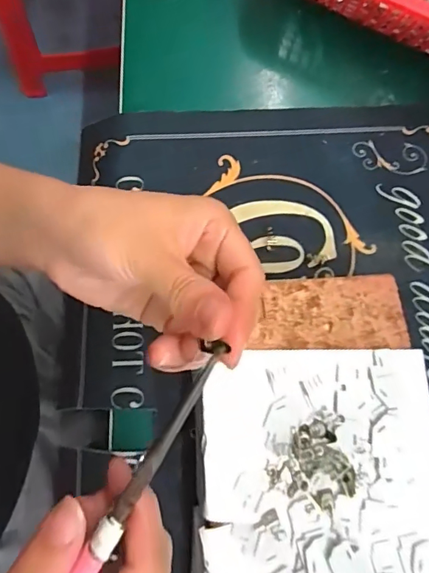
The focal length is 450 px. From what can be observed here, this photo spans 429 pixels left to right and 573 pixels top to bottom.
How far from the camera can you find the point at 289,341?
0.26 meters

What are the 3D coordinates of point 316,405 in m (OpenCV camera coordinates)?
(0.050, 0.051, 0.253)

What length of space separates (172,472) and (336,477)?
0.10 meters

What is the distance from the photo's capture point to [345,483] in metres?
0.25

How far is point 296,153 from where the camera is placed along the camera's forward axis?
30.8cm

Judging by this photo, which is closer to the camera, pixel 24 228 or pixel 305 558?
pixel 24 228

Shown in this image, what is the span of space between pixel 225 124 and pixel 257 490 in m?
0.21

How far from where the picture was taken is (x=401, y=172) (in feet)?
1.02

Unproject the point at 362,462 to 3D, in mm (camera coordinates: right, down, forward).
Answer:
(70, 75, 251)

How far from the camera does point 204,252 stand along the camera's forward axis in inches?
8.34

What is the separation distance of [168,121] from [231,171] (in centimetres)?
5.9

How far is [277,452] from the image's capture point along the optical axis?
0.821ft

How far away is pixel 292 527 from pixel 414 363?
0.10 m

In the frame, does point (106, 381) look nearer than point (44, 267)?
No

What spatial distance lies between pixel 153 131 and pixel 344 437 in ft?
0.70

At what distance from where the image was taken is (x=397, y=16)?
0.923 ft

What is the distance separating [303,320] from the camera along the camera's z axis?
25.7cm

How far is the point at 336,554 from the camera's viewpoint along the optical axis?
0.802ft

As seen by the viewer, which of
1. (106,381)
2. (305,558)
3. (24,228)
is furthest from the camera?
(106,381)

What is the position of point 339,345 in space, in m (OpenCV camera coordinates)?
(0.065, 0.023, 0.258)

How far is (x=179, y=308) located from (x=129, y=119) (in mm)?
183

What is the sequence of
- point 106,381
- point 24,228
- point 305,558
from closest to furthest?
1. point 24,228
2. point 305,558
3. point 106,381

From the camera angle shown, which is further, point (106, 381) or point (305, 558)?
point (106, 381)
